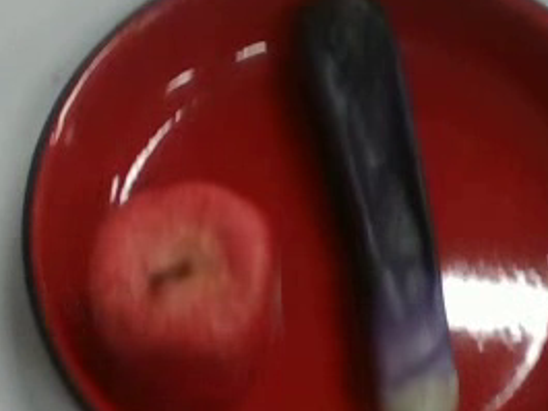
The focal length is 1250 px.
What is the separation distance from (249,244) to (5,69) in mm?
159

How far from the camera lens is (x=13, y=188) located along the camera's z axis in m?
0.503

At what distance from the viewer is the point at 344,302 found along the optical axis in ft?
1.575

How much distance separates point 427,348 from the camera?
445 mm

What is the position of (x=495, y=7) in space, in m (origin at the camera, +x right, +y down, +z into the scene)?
(0.090, -0.081, 0.513)

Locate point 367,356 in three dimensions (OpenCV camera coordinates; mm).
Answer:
(35, 57, 468)

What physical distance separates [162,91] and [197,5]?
38 millimetres

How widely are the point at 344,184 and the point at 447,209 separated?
0.048 m

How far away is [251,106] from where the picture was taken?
1.691ft

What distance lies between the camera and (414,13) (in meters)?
0.524

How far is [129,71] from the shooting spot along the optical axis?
49.6cm

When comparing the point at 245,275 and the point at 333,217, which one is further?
the point at 333,217

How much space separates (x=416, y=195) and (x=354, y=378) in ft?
0.240

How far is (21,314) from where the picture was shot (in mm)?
481

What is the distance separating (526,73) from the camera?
20.33 inches

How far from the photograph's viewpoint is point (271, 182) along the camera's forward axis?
502 millimetres

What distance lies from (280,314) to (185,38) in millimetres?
124

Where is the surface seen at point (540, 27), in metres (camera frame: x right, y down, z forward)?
(0.107, -0.071, 0.507)

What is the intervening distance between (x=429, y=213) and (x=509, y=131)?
0.065 m

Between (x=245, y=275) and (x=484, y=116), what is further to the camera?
(x=484, y=116)
